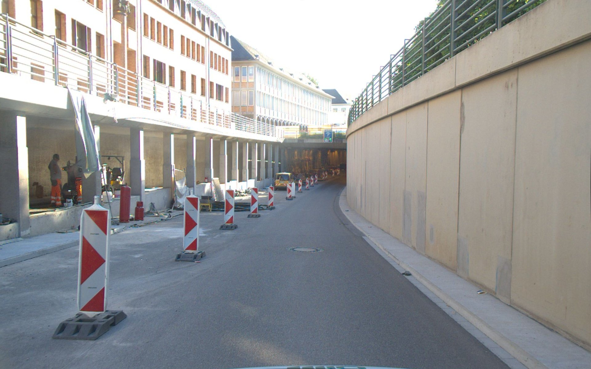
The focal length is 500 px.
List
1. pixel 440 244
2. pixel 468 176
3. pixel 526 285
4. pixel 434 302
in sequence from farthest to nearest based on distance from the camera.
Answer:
pixel 440 244, pixel 468 176, pixel 434 302, pixel 526 285

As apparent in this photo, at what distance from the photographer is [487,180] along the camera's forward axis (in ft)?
22.3

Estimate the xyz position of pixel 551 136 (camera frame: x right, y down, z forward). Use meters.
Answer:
(2.60, -0.45, 5.15)

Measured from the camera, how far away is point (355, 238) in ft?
43.7

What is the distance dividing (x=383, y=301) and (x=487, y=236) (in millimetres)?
1698

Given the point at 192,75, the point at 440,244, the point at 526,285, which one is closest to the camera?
the point at 526,285

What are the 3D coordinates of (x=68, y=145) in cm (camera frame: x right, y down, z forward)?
(-1090, -162, 2337)

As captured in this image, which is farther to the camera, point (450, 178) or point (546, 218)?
point (450, 178)

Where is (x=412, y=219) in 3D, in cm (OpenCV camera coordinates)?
(255, 81, 1126)

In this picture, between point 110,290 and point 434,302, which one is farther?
point 434,302

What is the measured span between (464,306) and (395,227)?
7.31 meters

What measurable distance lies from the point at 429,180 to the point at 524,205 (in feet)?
13.4

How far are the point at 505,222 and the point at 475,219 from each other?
106cm

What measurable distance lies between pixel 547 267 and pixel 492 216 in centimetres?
152

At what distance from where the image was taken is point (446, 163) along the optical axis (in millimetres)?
8677

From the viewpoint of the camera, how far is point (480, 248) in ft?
23.2

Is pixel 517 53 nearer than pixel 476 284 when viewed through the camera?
Yes

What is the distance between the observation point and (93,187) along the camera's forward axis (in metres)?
15.4

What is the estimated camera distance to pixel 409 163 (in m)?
11.5

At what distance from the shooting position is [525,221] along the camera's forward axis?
5.69m

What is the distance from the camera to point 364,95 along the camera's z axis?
73.9 ft

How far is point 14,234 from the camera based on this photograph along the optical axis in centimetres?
1106

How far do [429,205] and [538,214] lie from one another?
14.5 ft
